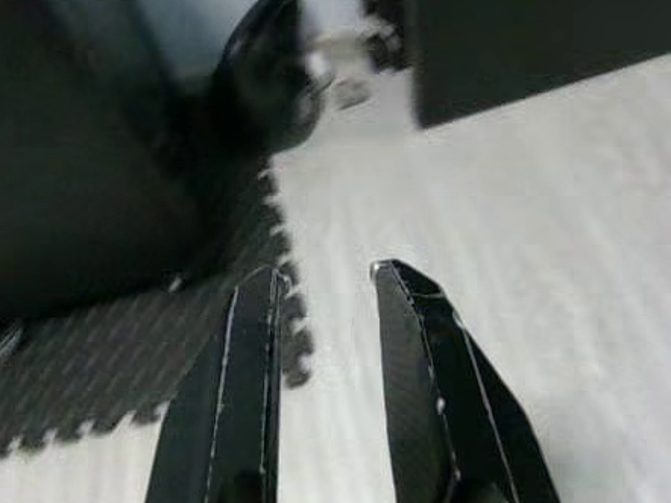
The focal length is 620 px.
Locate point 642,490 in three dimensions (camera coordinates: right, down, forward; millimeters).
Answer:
(339, 263, 727)

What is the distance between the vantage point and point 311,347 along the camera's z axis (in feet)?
2.775

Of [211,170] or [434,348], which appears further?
[211,170]

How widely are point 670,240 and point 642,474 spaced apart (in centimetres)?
31.5

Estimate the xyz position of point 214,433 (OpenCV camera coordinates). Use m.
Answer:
(-0.013, 0.020, 0.068)

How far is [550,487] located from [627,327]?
0.822 m

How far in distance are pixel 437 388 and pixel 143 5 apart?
0.936m

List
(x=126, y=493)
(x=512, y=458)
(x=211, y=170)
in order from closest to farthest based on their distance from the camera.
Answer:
(x=512, y=458), (x=126, y=493), (x=211, y=170)

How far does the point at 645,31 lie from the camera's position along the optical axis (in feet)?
3.027

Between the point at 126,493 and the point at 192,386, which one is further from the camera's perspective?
the point at 126,493

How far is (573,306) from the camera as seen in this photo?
83.0 cm

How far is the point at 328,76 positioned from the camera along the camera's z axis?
1.015m

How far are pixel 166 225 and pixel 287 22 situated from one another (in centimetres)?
36.1

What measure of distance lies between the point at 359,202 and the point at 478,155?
0.195 meters

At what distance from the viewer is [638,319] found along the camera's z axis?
81.7 centimetres

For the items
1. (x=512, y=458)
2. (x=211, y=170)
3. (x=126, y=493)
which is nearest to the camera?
(x=512, y=458)

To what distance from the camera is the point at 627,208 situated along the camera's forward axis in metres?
0.891

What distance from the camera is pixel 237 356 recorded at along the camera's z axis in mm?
79

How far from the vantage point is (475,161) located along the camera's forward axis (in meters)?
0.944

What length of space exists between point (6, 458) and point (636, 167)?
976 millimetres

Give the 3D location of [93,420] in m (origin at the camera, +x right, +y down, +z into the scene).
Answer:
(-0.329, 0.229, 0.832)

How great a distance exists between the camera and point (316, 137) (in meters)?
0.998

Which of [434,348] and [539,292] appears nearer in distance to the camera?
[434,348]
